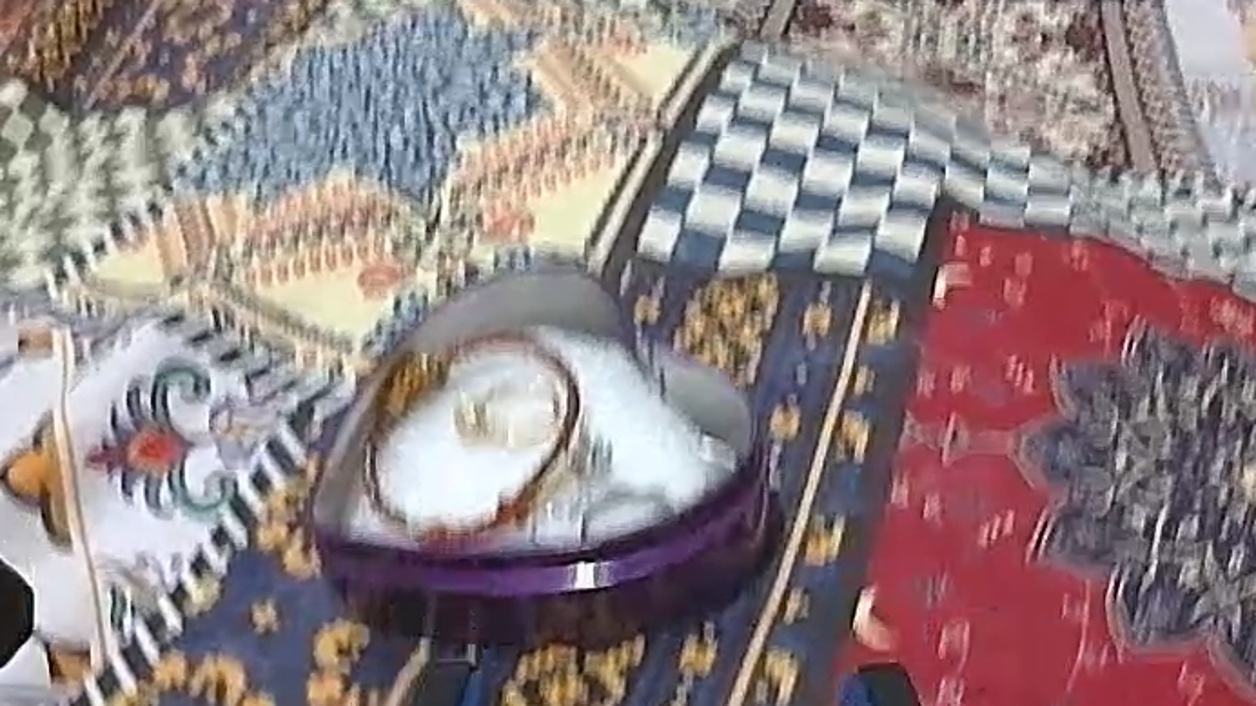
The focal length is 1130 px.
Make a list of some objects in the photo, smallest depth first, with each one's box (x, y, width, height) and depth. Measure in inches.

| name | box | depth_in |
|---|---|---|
| purple heart-shaped box | [310, 265, 467, 381] | 9.2 |
| bracelet | [359, 334, 224, 212] | 11.0 |

